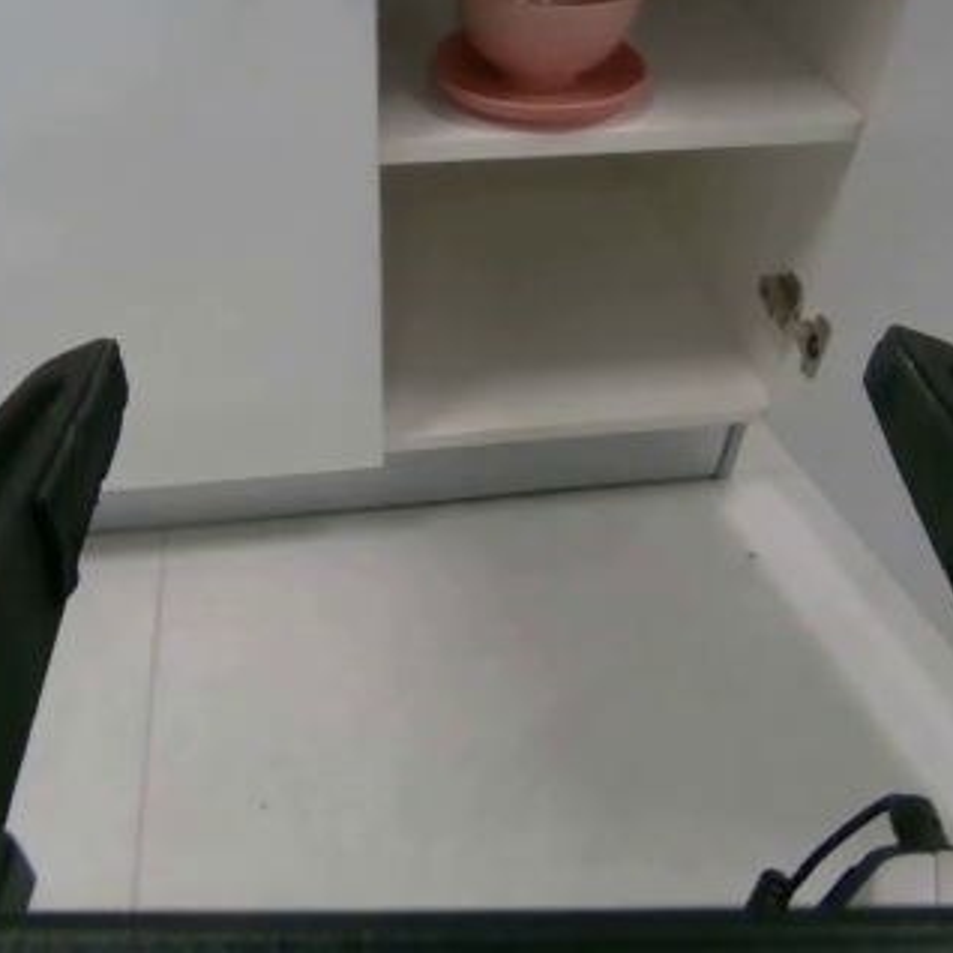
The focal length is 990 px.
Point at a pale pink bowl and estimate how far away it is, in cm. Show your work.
Location: (561, 37)
Edges: (463, 19), (633, 19)
Apparent size = 633 - 463 = 170 px
True size ≈ 12.6 cm
Depth = focal length × true size / apparent size = 990 × 12.6 / 170 = 73.4 cm
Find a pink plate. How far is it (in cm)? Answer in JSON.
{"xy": [567, 109], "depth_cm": 71.8}
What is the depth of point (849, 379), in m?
0.798
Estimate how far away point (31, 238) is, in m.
0.683
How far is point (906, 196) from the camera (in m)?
0.715
